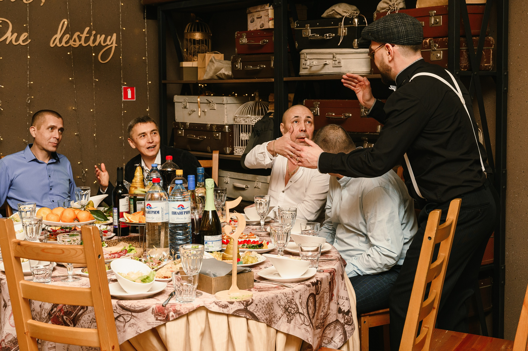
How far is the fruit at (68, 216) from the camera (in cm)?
341.0
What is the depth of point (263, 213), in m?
3.58
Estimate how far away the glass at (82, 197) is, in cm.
400.4
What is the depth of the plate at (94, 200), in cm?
402.0
